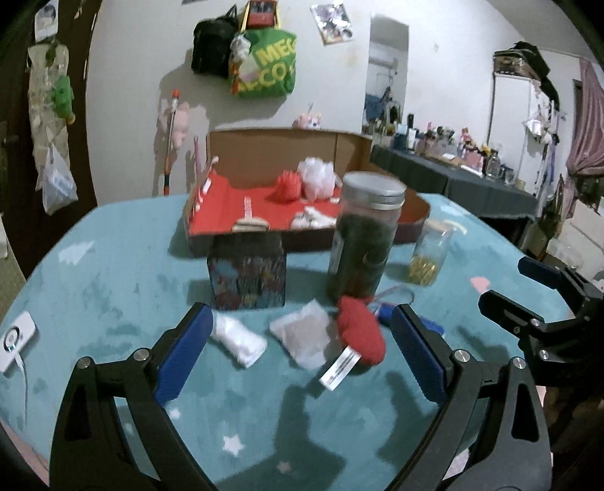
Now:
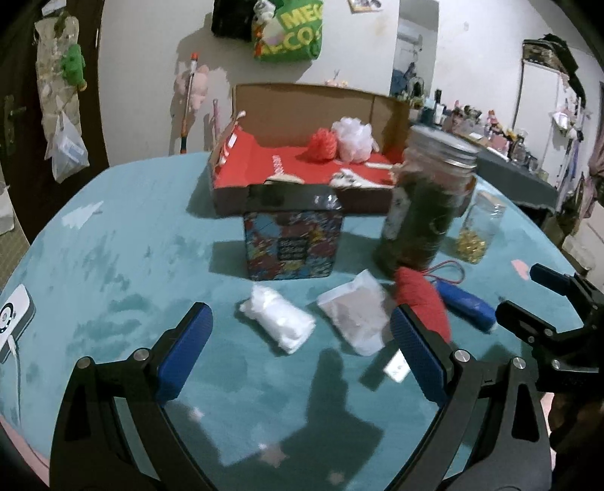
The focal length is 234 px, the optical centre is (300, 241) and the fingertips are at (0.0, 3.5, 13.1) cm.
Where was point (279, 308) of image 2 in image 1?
[237, 332]
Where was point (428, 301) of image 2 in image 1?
[362, 325]
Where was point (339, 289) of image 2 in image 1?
[289, 317]
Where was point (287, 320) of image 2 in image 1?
[243, 341]
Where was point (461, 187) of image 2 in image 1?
[390, 226]
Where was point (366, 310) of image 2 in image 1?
[311, 333]
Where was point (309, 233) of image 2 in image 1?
[260, 273]
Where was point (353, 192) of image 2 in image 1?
[307, 233]
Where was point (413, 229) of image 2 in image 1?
[350, 264]
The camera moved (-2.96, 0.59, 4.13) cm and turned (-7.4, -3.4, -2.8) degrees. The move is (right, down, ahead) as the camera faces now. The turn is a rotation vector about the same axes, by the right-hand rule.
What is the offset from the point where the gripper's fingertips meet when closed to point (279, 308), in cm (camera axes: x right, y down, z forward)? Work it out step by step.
In image 1: (237, 332)
Lens distortion: too large to triangulate
Depth ≈ 14.2 cm
Right of the camera ≈ -1.3 cm
Down from the camera ≈ 4.3 cm
From the fingertips = (right, down, depth) - fingertips = (-1.3, 4.3, 14.2) - (0.0, 3.5, 13.1) = (-1.3, 0.8, 1.1) cm
Between the fingers? maybe
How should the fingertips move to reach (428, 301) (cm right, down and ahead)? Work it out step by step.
In image 1: (362, 325)
Lens distortion: too large to triangulate
Depth ≈ 13.8 cm
Right of the camera ≈ 8.7 cm
Down from the camera ≈ 4.1 cm
From the fingertips = (right, down, depth) - fingertips = (8.7, 4.1, 13.8) - (0.0, 3.5, 13.1) = (8.7, 0.6, 0.7) cm
Between the fingers? no
